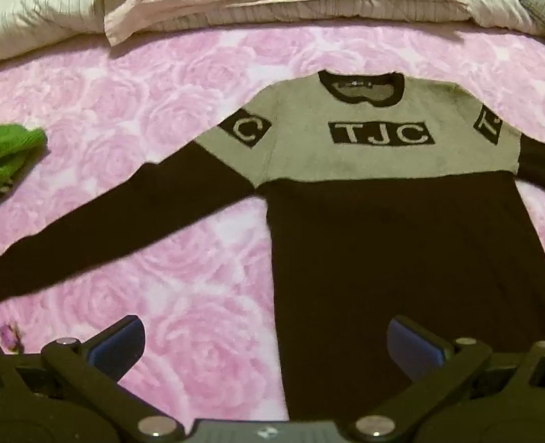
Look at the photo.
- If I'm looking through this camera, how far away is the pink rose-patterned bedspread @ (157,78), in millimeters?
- It's about 622 millimeters away.
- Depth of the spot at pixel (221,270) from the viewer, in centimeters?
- Around 43.4 centimeters.
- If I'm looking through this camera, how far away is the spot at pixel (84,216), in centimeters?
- The spot at pixel (84,216) sits about 47.0 centimeters away.
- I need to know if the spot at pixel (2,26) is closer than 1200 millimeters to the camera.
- Yes
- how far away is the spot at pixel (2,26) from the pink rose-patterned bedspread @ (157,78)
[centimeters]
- About 41.7 centimeters apart.
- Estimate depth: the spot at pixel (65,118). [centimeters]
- It's 57.8 centimeters away.
